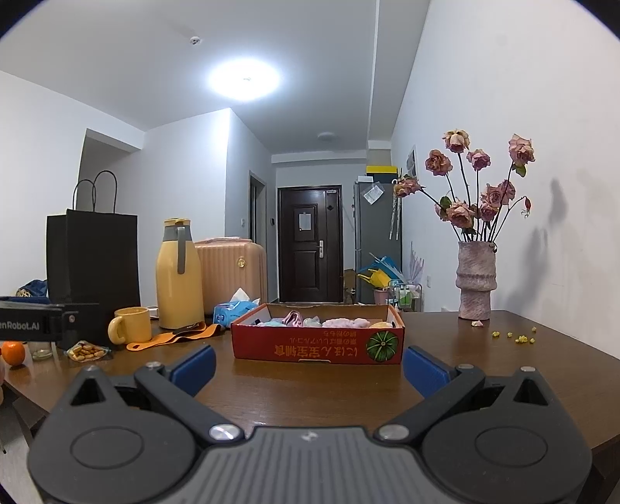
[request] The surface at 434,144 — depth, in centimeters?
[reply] 170.8 cm
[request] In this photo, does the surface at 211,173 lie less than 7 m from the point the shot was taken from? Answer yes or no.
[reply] yes
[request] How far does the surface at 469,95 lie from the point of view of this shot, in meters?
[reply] 1.002 m
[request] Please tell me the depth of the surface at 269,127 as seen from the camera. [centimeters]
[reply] 363.0 cm
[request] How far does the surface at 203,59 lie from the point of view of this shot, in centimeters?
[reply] 190.1 cm
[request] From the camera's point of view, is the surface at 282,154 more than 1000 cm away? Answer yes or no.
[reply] no
